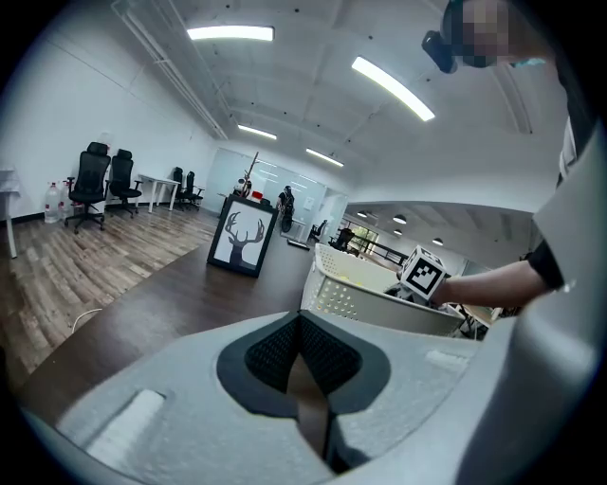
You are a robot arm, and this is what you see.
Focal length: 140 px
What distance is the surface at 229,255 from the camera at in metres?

Around 0.377 meters.

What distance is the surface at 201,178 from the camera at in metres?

Around 4.226 meters.

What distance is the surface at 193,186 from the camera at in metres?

Around 3.806 meters.

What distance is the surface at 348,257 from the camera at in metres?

Around 0.424 meters.

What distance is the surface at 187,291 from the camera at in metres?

Around 0.230 meters.

